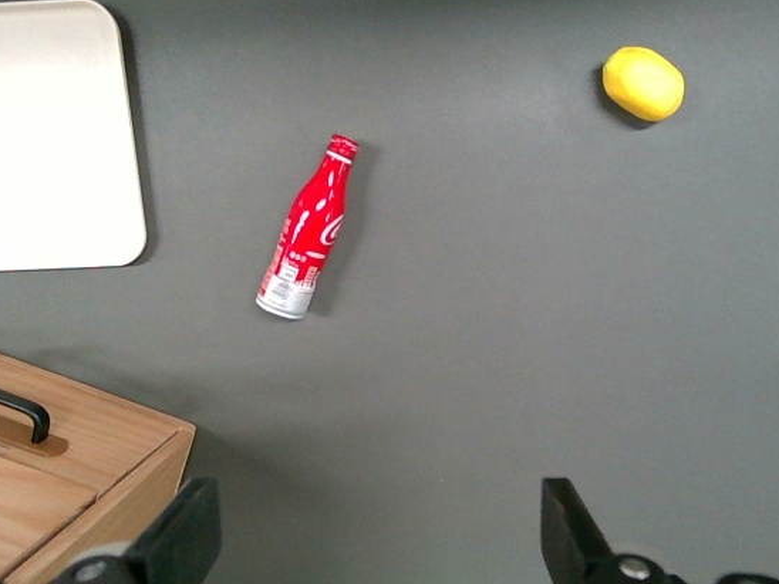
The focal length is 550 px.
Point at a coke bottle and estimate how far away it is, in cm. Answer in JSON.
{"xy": [309, 249], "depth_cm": 55.1}
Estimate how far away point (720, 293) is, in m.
0.579
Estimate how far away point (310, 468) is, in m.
0.626
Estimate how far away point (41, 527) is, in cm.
37.2
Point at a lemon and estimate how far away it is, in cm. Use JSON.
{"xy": [641, 83], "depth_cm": 49.8}
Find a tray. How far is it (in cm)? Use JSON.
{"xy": [33, 137], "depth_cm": 57.0}
